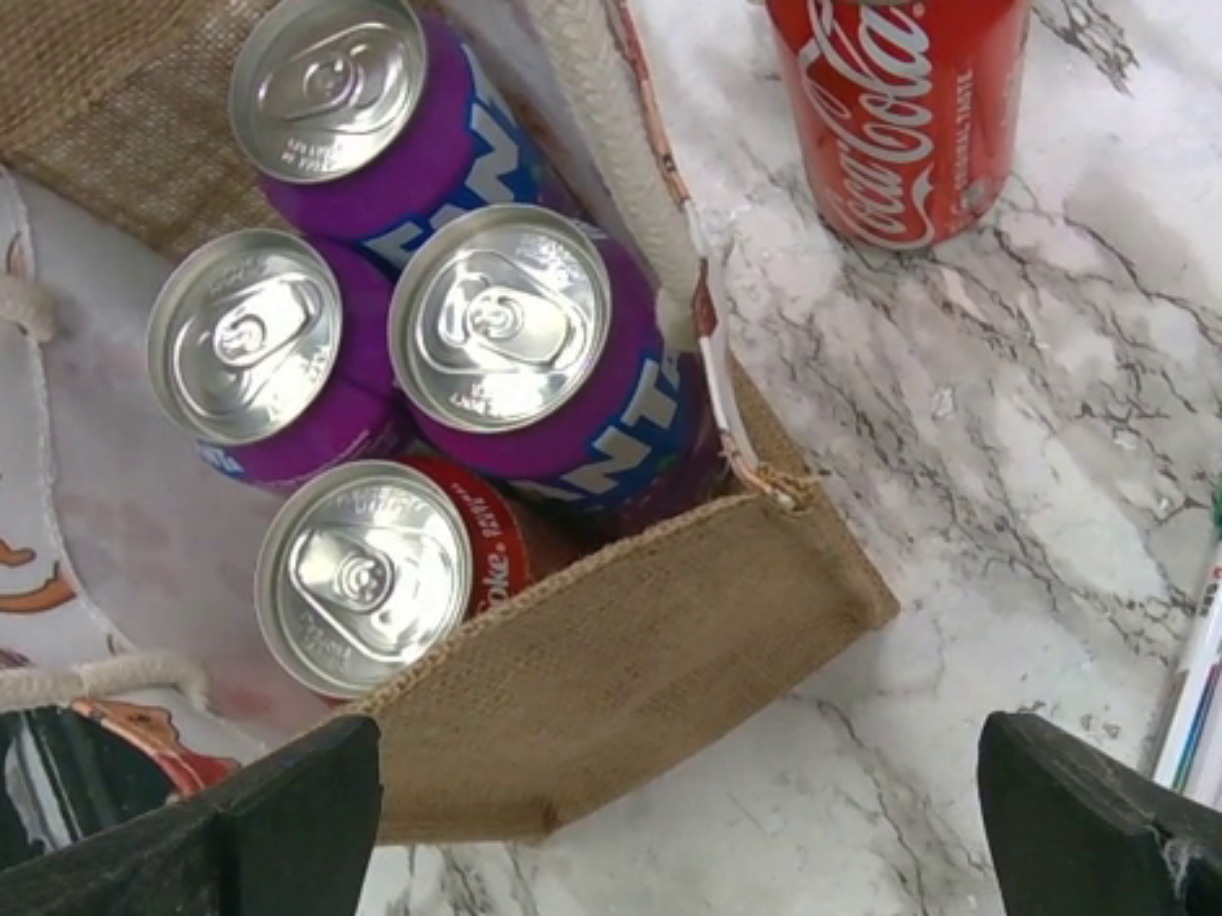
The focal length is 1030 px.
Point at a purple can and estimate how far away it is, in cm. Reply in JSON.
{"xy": [268, 323], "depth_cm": 24.1}
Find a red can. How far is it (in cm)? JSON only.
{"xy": [904, 68], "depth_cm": 23.5}
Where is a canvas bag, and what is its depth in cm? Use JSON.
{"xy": [644, 652], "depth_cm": 22.5}
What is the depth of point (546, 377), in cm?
22.6
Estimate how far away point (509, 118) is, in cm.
27.3
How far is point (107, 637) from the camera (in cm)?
23.5
